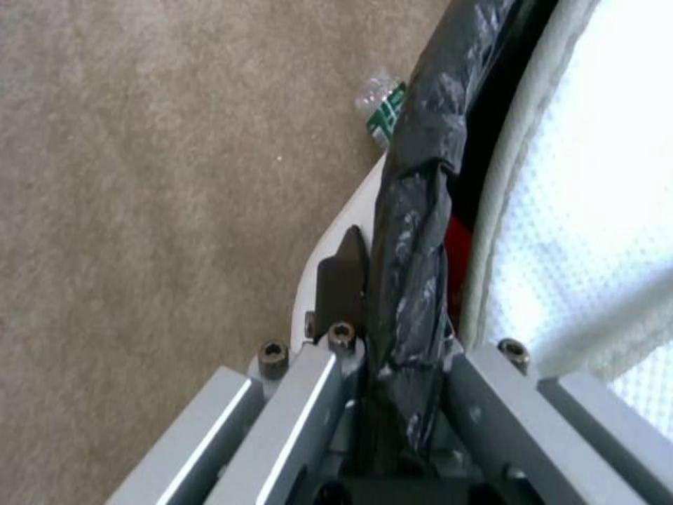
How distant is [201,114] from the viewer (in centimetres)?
36.8

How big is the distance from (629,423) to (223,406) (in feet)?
0.284

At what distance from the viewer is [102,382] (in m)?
0.297

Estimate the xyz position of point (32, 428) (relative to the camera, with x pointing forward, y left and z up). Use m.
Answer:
(0.277, 0.252, -0.108)

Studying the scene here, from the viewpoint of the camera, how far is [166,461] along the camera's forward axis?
0.065 metres

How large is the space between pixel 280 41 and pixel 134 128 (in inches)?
7.23

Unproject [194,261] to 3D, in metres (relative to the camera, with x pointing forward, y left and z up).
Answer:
(0.339, 0.144, -0.006)

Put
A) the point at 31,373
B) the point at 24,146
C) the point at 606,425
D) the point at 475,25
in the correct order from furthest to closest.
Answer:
the point at 24,146
the point at 31,373
the point at 475,25
the point at 606,425

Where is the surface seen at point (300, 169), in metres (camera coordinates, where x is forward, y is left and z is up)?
(0.393, 0.044, 0.072)

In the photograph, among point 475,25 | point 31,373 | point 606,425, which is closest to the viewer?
point 606,425

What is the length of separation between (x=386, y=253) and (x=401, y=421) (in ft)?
0.104

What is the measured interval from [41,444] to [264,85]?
331 mm

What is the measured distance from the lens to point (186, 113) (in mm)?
363

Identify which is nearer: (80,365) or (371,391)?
(371,391)

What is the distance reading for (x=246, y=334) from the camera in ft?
1.120

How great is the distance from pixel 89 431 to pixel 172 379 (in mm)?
70

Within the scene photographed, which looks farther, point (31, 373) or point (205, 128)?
point (205, 128)

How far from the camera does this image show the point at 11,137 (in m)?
0.309

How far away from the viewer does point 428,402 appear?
0.285ft

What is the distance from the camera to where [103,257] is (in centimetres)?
31.4

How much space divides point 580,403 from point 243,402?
0.076m

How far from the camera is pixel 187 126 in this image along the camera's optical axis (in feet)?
1.185

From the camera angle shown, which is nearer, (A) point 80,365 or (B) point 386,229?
(B) point 386,229
